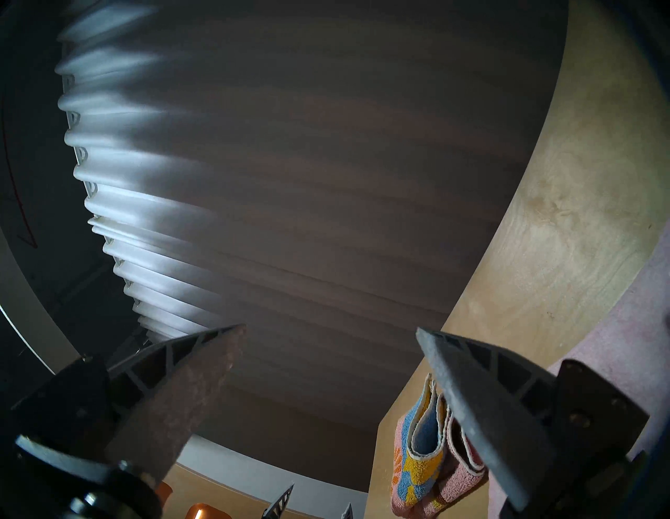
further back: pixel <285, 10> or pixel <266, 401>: pixel <266, 401>
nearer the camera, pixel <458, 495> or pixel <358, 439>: pixel <458, 495>
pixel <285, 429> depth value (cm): 206
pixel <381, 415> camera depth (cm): 184
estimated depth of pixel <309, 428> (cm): 208
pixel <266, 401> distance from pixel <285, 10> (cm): 263
